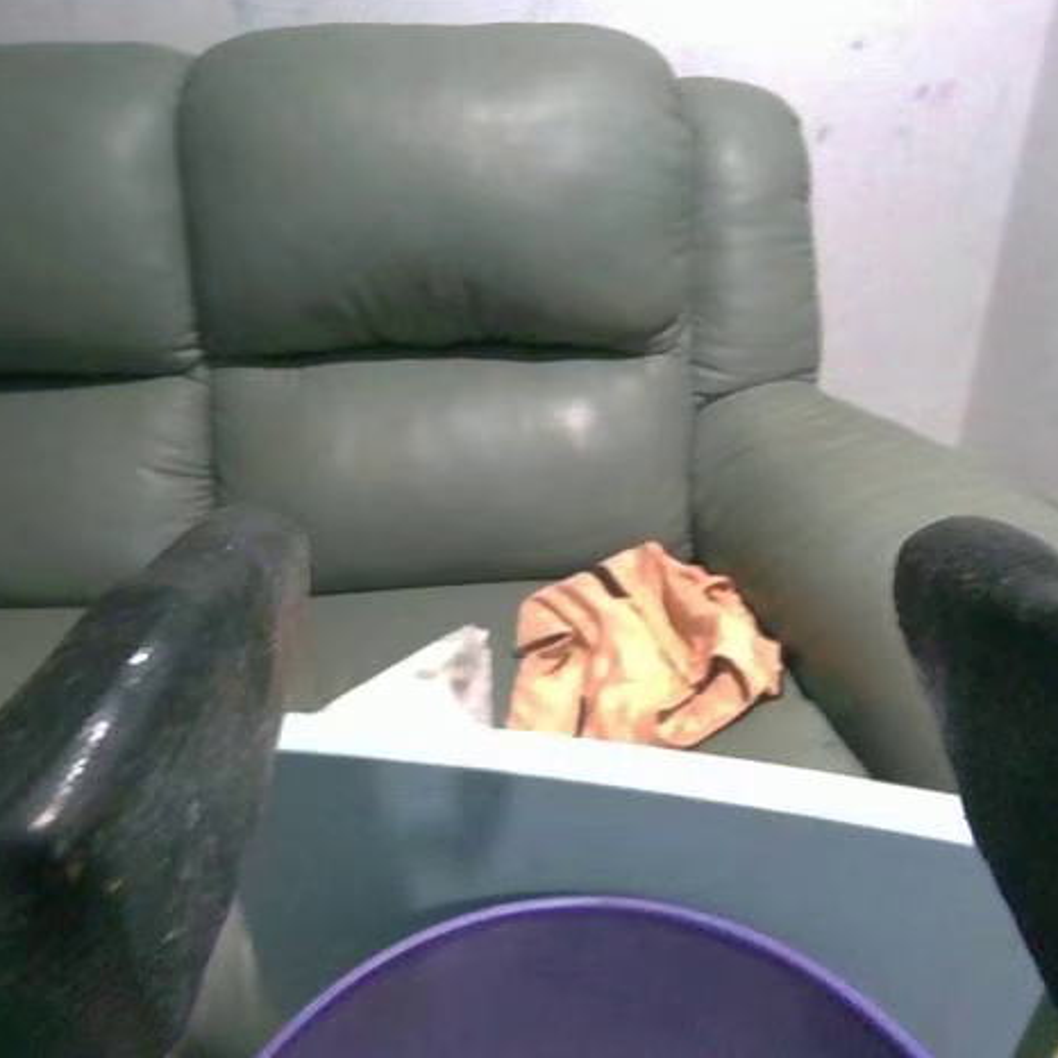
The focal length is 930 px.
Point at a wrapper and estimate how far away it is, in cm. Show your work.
Pixel: (632, 641)
Endpoints: (518, 629), (782, 659)
Apparent size = √((782 - 518)² + (659 - 629)²) = 266 px
Real size ≈ 23.6 cm
Distance = focal length × real size / apparent size = 930 × 23.6 / 266 = 82.5 cm
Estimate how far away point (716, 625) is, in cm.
81.4
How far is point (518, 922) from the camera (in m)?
0.40
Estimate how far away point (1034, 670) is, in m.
0.07
